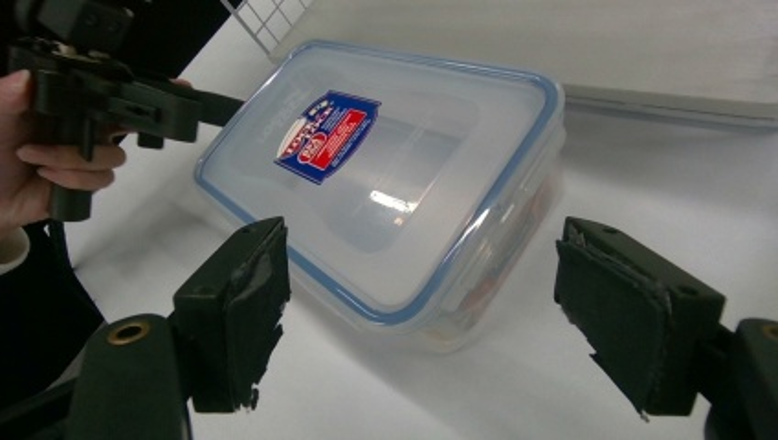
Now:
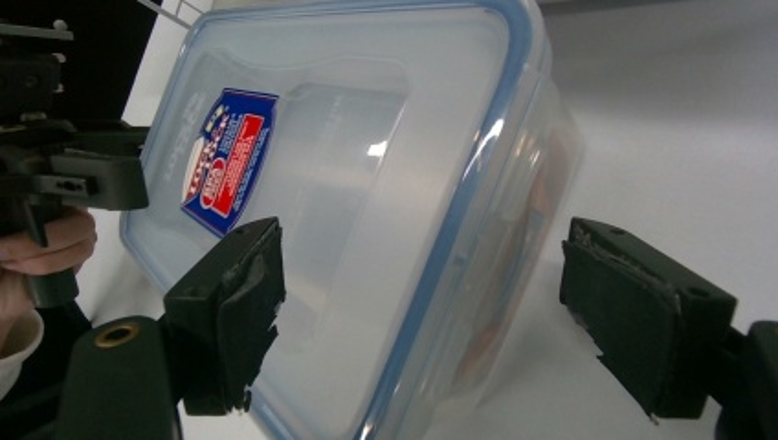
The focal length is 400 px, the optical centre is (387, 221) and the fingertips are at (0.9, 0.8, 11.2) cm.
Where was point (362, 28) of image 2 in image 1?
[451, 78]
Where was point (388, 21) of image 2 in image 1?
[469, 78]
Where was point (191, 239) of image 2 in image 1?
[283, 184]
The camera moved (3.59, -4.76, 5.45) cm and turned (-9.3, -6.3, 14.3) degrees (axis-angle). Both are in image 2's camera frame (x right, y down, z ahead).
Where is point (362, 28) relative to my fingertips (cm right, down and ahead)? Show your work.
Same point in image 1: (451, 78)
Lens distortion: small
Corrected for the turn = (451, 78) rotated by (9.3, 6.3, -14.3) degrees = (454, -22)
Parallax in x = 454 − 362 = 92 px
Pixels from centre = 454 − 387 = 67 px
Depth = (focal length × move right − pixels from centre × move ahead) / parallax = (400 × 3.59 − 67 × 5.45) / 92 = (1436 − 365.15) / 92 = 1070.85 / 92 = 11.6 cm
Right of the camera = (x − centre x) × depth / focal length = (362 − 387) × 11.6 / 400 = -0.7 cm
Down from the camera = (y − centre y) × depth / focal length = (28 − 221) × 11.6 / 400 = -5.6 cm
From the fingertips = (right, down, depth) − fingertips = (-0.7, -5.6, 11.6) − (0.9, 0.8, 11.2) = (-1.6, -6.4, 0.4) cm
Between the fingers? no
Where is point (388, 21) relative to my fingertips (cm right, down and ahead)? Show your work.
Same point in image 1: (469, 78)
Lens distortion: small
Corrected for the turn = (469, 78) rotated by (9.3, 6.3, -14.3) degrees = (473, -29)
Parallax in x = 473 − 388 = 85 px
Pixels from centre = 473 − 387 = 86 px
Depth = (focal length × move right − pixels from centre × move ahead) / parallax = (400 × 3.59 − 86 × 5.45) / 85 = (1436 − 468.7) / 85 = 967.3 / 85 = 11.4 cm
Right of the camera = (x − centre x) × depth / focal length = (388 − 387) × 11.4 / 400 = 0.0 cm
Down from the camera = (y − centre y) × depth / focal length = (21 − 221) × 11.4 / 400 = -5.7 cm
From the fingertips = (right, down, depth) − fingertips = (0.0, -5.7, 11.4) − (0.9, 0.8, 11.2) = (-0.9, -6.5, 0.2) cm
Between the fingers? no
